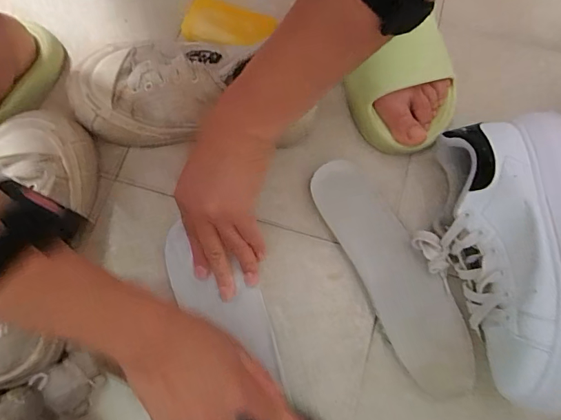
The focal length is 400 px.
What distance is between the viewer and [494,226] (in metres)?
0.346

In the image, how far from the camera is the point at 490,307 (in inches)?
13.58

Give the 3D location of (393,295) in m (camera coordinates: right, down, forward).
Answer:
(0.109, 0.082, 0.386)

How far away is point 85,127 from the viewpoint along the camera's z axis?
0.415 metres

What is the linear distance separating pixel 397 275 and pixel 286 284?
10.9 centimetres

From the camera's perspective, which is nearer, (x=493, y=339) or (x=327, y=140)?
(x=493, y=339)

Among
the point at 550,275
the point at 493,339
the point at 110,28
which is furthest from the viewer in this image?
the point at 110,28

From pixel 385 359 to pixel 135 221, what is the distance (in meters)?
0.283

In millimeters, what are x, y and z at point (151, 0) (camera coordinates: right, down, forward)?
(-158, -258, 489)

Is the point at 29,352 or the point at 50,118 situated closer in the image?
the point at 29,352

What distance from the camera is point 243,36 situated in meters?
0.465

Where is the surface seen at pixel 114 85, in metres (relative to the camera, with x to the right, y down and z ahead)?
(-0.165, -0.124, 0.395)

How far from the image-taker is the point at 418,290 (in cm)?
39.1

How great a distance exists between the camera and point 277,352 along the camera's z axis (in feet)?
1.236

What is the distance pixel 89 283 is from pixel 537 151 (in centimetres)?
37.5

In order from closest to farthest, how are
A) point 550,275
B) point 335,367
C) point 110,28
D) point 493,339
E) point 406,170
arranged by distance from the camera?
point 550,275 → point 493,339 → point 335,367 → point 406,170 → point 110,28

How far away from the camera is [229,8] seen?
1.567ft

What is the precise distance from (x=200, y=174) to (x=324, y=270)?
0.159m

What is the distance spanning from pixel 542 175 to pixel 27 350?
0.455 m

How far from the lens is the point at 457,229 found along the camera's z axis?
1.208ft

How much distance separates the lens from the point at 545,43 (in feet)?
1.537

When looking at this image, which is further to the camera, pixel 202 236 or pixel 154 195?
pixel 154 195

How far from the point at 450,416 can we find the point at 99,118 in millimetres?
435
